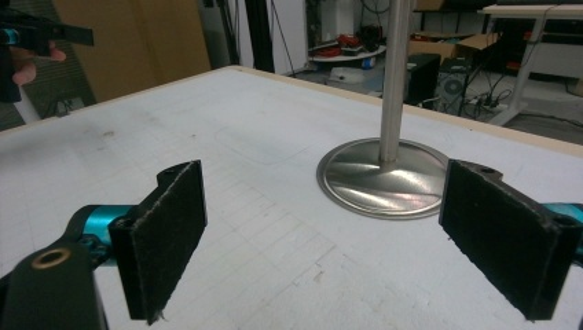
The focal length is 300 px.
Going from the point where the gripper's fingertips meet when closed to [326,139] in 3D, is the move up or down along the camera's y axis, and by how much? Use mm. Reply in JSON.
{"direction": "up", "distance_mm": 39}

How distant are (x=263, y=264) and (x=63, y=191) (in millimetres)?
276

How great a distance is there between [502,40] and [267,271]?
9.639ft

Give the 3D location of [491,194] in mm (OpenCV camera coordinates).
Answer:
(52, 8, 77)

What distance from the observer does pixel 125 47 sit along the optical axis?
171.3cm

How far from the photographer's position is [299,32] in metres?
2.539

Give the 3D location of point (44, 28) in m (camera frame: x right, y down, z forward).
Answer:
(-0.326, -0.181, 0.393)

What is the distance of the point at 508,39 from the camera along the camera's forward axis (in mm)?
2354

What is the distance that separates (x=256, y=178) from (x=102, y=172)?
0.207 metres

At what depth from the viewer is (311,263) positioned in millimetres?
229

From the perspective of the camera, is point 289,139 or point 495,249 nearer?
point 495,249

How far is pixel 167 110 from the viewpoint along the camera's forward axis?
55.1 cm

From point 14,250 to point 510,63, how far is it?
3069 millimetres

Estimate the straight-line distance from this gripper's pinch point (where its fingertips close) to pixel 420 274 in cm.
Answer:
14.8

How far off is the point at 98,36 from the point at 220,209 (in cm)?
181.7

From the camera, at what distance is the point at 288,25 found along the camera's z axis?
2442 millimetres

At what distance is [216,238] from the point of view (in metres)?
0.261

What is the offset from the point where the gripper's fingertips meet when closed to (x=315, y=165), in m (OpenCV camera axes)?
(0.019, -0.005, 0.232)

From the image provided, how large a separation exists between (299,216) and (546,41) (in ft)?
6.289

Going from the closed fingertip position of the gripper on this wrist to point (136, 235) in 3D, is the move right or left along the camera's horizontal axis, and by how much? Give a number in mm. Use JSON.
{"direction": "left", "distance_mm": 41}

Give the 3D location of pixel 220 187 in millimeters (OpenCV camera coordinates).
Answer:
(-77, 25, 325)

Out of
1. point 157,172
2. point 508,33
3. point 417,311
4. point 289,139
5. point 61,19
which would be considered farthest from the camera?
point 508,33

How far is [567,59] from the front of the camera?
4.827 ft

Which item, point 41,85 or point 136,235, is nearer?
point 136,235

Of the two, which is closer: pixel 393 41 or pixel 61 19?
pixel 393 41

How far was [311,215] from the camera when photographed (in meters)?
0.274

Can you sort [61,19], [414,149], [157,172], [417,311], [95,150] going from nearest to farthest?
1. [417,311]
2. [414,149]
3. [157,172]
4. [95,150]
5. [61,19]
